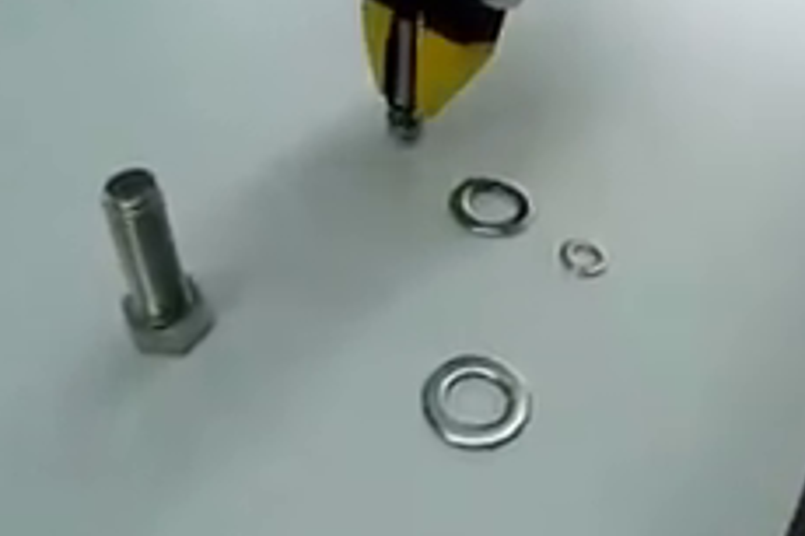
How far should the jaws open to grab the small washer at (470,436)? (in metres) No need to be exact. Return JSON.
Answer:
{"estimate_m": 0.04}
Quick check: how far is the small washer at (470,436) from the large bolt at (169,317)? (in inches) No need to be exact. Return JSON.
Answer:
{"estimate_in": 4}
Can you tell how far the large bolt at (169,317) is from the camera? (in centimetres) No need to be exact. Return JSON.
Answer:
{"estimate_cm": 26}
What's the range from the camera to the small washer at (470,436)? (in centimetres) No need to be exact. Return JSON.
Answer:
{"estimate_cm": 24}
